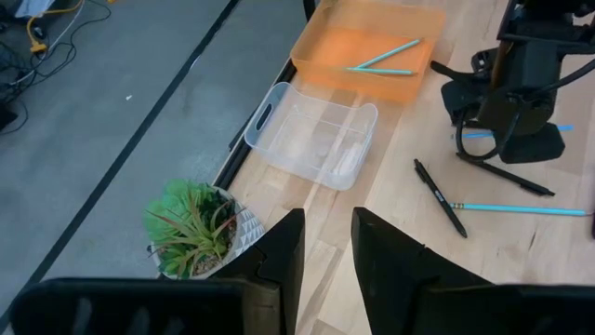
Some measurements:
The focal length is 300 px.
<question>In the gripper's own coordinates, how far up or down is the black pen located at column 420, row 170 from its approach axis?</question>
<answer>11.5 cm down.</answer>
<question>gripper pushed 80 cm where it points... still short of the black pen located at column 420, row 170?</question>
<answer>No.</answer>
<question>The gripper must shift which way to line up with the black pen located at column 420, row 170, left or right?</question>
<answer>Right.</answer>
